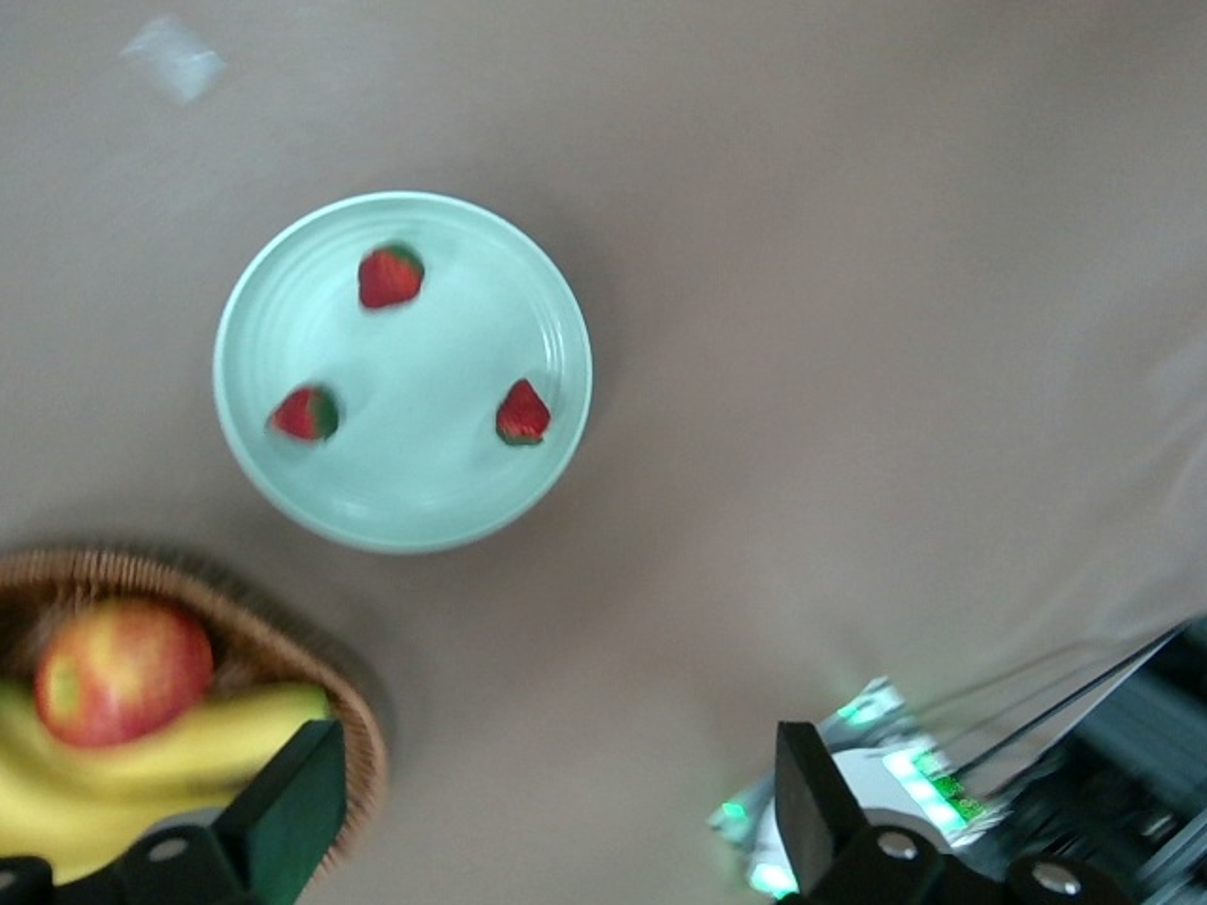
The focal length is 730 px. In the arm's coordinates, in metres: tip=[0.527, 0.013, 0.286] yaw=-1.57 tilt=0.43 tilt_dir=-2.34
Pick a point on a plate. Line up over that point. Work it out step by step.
Plate: pixel (427, 481)
Going straight down, the gripper lands at: (432, 393)
Gap right in the picture: about -0.009 m
Gap up in the picture: about -0.054 m
Picture right, in the arm's axes = (cos(yaw), sin(yaw)) = (cos(-1.57), sin(-1.57)) = (0.001, -1.000)
Picture up, in the arm's axes = (-sin(yaw), cos(yaw)) = (1.000, 0.001)
Move = gap right * picture right + gap up * picture up = -0.009 * (0.001, -1.000) + (-0.054) * (1.000, 0.001) = (-0.054, 0.009) m
Target = tip + move = (0.527, 0.013) + (-0.054, 0.009) = (0.473, 0.022) m
Length of the move = sqrt((-0.054)^2 + 0.009^2) = 0.055 m
Lined up before the move (within 0.02 m)? 0.055 >= 0.02, so no
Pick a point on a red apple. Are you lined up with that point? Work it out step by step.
Red apple: pixel (123, 668)
Going straight down, the gripper lands at: (432, 393)
Gap right in the picture: about -0.168 m
Gap up in the picture: about -0.105 m
Picture right, in the arm's axes = (cos(yaw), sin(yaw)) = (cos(-1.57), sin(-1.57)) = (0.001, -1.000)
Picture up, in the arm's axes = (-sin(yaw), cos(yaw)) = (1.000, 0.001)
Move = gap right * picture right + gap up * picture up = -0.168 * (0.001, -1.000) + (-0.105) * (1.000, 0.001) = (-0.105, 0.168) m
Target = tip + move = (0.527, 0.013) + (-0.105, 0.168) = (0.422, 0.181) m
Length of the move = sqrt((-0.105)^2 + 0.168^2) = 0.198 m
Lined up (within 0.02 m)? 0.198 >= 0.02, so no
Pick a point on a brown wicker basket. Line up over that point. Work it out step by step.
Brown wicker basket: pixel (304, 649)
Going straight down, the gripper lands at: (432, 393)
Gap right in the picture: about -0.092 m
Gap up in the picture: about -0.142 m
Picture right, in the arm's axes = (cos(yaw), sin(yaw)) = (cos(-1.57), sin(-1.57)) = (0.001, -1.000)
Picture up, in the arm's axes = (-sin(yaw), cos(yaw)) = (1.000, 0.001)
Move = gap right * picture right + gap up * picture up = -0.092 * (0.001, -1.000) + (-0.142) * (1.000, 0.001) = (-0.142, 0.092) m
Target = tip + move = (0.527, 0.013) + (-0.142, 0.092) = (0.385, 0.105) m
Length of the move = sqrt((-0.142)^2 + 0.092^2) = 0.169 m
Lined up before the move (within 0.02 m)? 0.169 >= 0.02, so no
